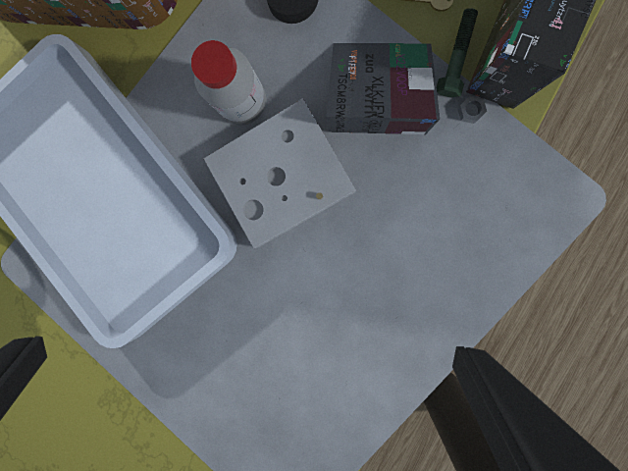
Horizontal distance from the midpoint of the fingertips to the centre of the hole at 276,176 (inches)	3
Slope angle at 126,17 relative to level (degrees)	90
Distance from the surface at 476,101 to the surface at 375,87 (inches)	4
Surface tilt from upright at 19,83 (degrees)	0
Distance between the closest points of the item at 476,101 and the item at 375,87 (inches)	1
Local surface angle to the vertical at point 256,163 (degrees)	90
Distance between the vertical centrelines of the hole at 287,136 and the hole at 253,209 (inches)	3
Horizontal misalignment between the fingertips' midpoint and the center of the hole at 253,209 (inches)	3
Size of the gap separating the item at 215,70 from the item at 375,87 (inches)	2
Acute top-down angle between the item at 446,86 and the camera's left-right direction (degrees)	75
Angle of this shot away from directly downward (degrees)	3
